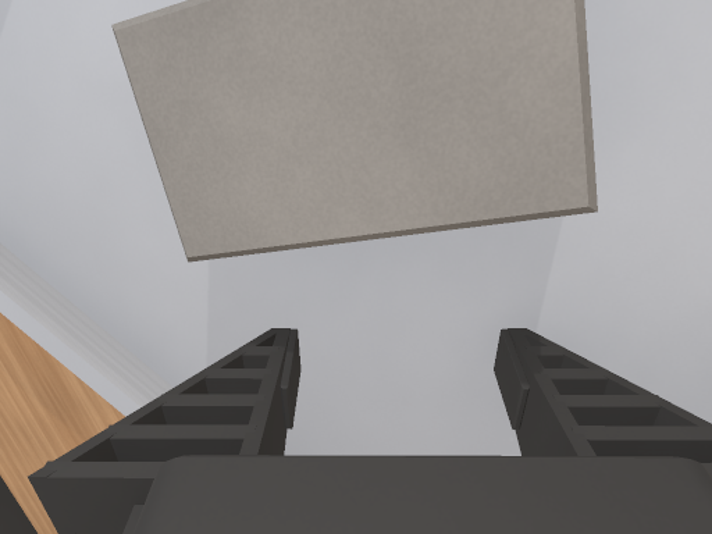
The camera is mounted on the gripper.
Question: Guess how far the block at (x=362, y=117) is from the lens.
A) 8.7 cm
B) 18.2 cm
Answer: A

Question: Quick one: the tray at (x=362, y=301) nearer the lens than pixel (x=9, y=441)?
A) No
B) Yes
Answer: B

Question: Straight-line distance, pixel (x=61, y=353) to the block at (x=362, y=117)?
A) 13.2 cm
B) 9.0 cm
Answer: A

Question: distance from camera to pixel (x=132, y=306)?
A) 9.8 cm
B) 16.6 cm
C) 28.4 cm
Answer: B

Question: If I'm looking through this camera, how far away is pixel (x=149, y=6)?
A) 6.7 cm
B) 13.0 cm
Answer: B

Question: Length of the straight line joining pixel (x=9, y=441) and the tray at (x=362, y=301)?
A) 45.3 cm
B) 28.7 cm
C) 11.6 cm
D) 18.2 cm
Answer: D

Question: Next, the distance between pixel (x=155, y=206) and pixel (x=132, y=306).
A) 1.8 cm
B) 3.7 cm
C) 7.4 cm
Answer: B

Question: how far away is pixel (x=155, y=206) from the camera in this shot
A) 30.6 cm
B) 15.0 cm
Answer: B

